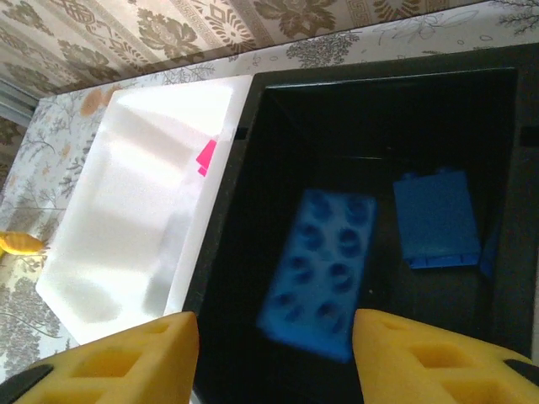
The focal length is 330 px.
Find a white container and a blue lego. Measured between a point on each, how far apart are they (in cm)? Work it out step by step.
White container: pixel (130, 235), depth ~ 24.3 cm
Blue lego: pixel (309, 306), depth ~ 16.1 cm
Gap in the image plane ~ 12.6 cm
Depth gap = 24.3 - 16.1 = 8.2 cm
Straight-line distance = sqrt(gap in the image plane**2 + depth gap**2) = sqrt(12.6**2 + 8.2**2) = 15.0 cm
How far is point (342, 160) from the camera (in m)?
0.211
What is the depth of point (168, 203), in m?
0.270
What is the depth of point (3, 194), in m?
0.449
